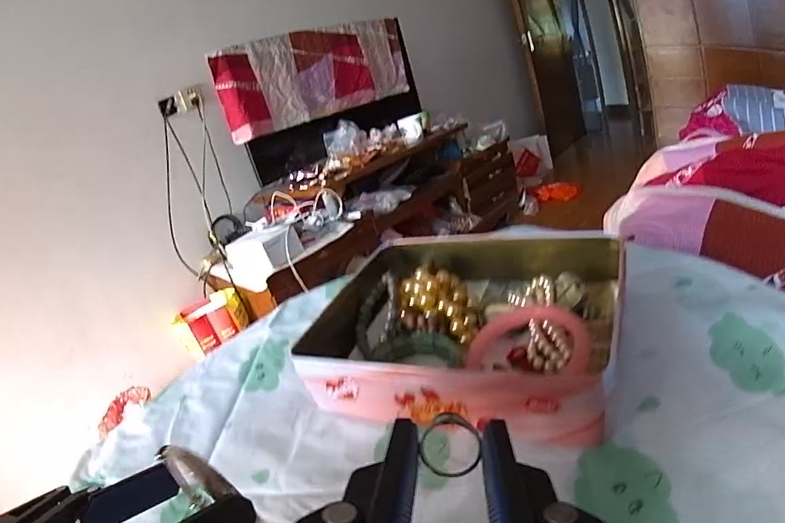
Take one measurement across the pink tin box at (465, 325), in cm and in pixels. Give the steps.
Actual span ~ 20.6 cm
Endpoints: (326, 308), (617, 345)
Span in the image = sqrt((617 - 326)**2 + (345 - 308)**2) = 293 px
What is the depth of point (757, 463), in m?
0.158
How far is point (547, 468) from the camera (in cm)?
20.5
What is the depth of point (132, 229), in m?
1.163
